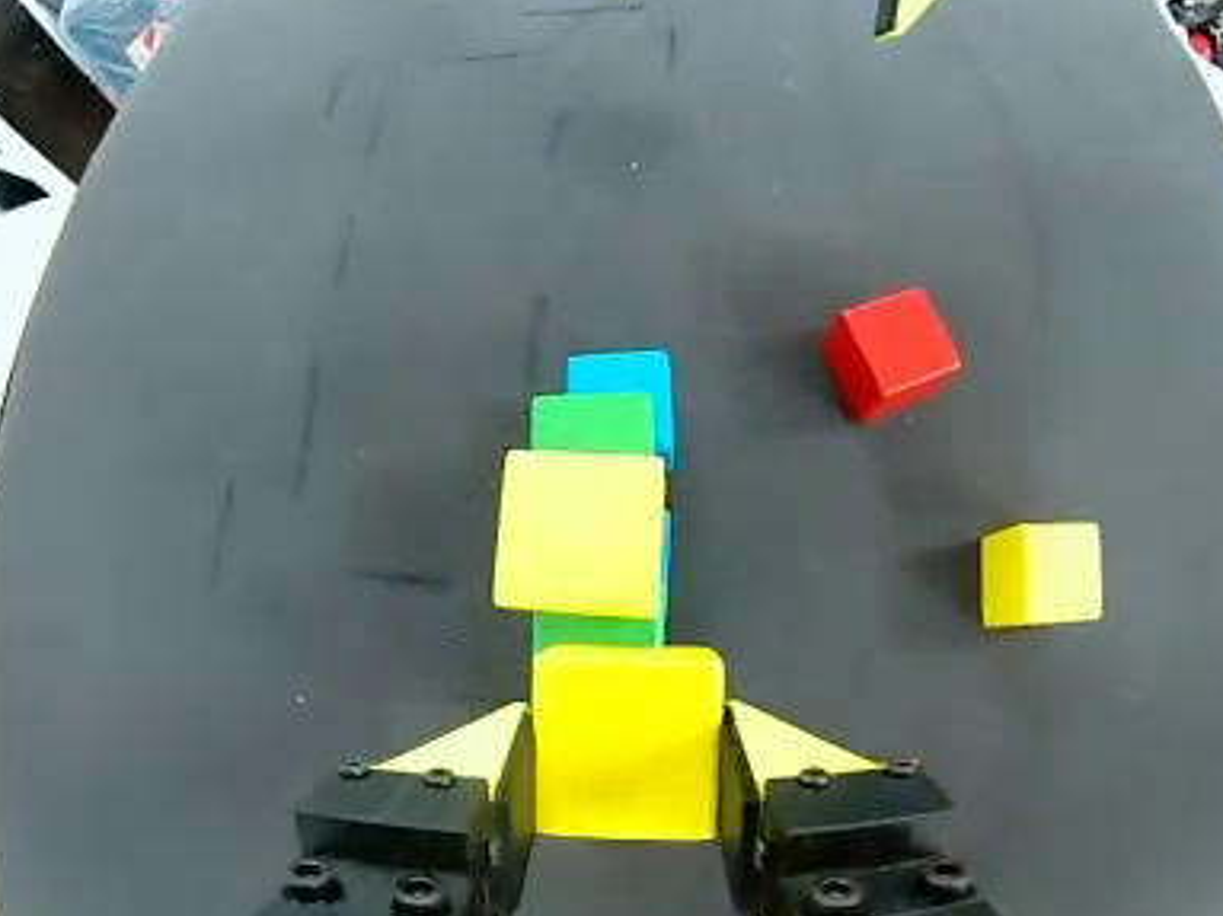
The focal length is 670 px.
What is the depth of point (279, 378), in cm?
23.6
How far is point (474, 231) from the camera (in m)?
0.245
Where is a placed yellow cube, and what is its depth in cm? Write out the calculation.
Location: (579, 537)
Edges: (500, 528), (662, 539)
Size in the image = √((662 − 500)² + (539 − 528)²) = 162 px
Actual size ≈ 3.0 cm
Depth = focal length × actual size ÷ size in the image = 670 × 3.0 ÷ 162 = 12.4 cm
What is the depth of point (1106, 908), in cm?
16.3
